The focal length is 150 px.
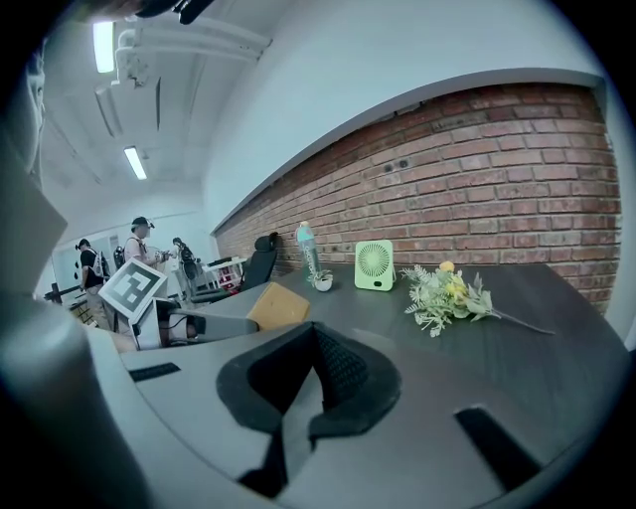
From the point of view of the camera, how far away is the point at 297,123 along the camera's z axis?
0.708 metres

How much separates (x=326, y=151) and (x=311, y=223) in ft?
1.522

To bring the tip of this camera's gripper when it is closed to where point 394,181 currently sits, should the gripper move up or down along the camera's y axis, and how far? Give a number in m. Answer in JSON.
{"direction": "up", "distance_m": 0.365}

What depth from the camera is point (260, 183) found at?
1110 mm

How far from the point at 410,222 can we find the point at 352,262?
15.39 inches

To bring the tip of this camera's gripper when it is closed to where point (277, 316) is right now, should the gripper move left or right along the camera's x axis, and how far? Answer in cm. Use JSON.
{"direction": "left", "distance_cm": 5.4}

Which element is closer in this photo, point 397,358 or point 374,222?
point 397,358

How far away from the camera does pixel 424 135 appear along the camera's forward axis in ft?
1.453

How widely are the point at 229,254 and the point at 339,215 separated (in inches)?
113.30

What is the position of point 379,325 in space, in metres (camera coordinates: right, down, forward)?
(0.141, 0.171, 0.308)

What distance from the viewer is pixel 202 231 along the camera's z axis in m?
3.504

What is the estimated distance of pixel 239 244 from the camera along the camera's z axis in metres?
2.199

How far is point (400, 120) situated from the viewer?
0.480 meters

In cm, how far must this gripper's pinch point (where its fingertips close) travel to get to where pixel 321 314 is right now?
32.5

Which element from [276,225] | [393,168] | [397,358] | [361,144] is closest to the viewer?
[397,358]

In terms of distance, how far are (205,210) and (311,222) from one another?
3883mm

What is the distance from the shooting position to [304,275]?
0.794 metres

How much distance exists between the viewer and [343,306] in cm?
42.2

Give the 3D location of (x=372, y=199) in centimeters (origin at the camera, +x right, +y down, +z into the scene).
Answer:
(26.9, -25.4, 68.8)

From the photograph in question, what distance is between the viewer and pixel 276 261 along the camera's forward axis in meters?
1.468

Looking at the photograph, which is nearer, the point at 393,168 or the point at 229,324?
the point at 229,324

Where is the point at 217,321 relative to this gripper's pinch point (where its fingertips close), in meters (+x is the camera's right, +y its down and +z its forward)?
(-0.111, 0.030, 0.041)

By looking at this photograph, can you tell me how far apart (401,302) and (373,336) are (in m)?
0.150

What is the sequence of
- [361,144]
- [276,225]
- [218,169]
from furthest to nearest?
[218,169] → [276,225] → [361,144]

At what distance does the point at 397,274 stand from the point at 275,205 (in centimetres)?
110.5

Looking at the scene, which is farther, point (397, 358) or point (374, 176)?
point (374, 176)

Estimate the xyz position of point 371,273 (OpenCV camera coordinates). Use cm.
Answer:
(18.3, 7.7, 49.0)
